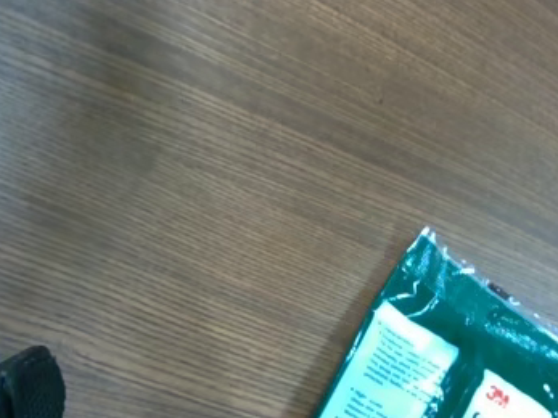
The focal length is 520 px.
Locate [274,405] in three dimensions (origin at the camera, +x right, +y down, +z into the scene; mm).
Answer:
(-2, 96, 260)

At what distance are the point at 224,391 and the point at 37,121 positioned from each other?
14.7 cm

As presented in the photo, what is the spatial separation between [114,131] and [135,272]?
0.064 meters

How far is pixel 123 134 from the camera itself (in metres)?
0.242

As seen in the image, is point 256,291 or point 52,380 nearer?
point 52,380

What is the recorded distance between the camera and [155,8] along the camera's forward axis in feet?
0.805

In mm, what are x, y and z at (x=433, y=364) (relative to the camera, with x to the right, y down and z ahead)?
(81, 81, 269)

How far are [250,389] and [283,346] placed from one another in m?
0.026

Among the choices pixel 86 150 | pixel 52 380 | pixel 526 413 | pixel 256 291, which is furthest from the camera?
pixel 526 413

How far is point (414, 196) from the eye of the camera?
281 millimetres

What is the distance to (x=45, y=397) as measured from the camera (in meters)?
0.094

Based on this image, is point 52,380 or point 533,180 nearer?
point 52,380

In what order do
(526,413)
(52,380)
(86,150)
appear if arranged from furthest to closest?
(526,413) → (86,150) → (52,380)

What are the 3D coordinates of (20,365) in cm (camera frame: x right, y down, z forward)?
(-4.0, 2.5, 8.7)

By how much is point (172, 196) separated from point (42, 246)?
57mm

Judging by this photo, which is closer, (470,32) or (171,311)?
(171,311)

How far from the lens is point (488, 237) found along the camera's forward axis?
29.4cm

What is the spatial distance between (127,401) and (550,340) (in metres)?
0.233

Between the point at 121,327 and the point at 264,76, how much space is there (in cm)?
13.5

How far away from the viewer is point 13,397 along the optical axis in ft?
0.277

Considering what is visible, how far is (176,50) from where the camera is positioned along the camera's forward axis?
0.248m

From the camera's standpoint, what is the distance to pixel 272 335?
26.0cm

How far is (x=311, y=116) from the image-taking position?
0.871ft
